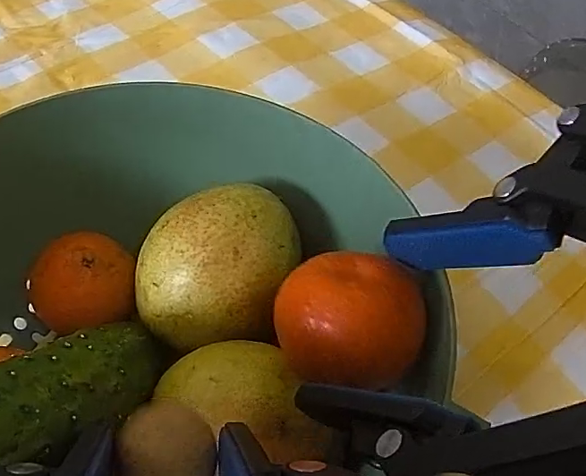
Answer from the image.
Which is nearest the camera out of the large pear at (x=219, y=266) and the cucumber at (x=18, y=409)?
the cucumber
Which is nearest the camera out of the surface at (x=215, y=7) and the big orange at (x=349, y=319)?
the big orange at (x=349, y=319)
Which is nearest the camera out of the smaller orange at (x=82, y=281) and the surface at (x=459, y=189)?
the smaller orange at (x=82, y=281)
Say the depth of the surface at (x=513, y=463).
11.8 centimeters
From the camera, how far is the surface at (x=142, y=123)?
26.1 centimeters
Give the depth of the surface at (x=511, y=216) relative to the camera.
16.8 centimeters
